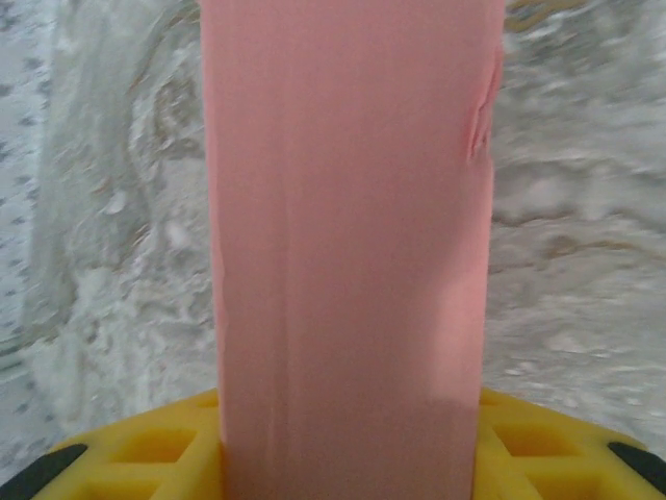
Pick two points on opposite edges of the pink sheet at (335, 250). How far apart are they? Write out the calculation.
True size ≈ 3.9 cm
Edge pixels: (213, 250), (487, 250)
Size in the image = 487 - 213 = 274 px
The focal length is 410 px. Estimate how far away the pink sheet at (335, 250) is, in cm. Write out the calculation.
Depth = focal length × true size / size in the image = 410 × 3.9 / 274 = 5.8 cm
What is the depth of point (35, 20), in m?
0.292
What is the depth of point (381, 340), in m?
0.059
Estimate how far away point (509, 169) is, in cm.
13.7
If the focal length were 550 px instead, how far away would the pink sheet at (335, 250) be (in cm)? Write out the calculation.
Depth = focal length × true size / size in the image = 550 × 3.9 / 274 = 7.8 cm
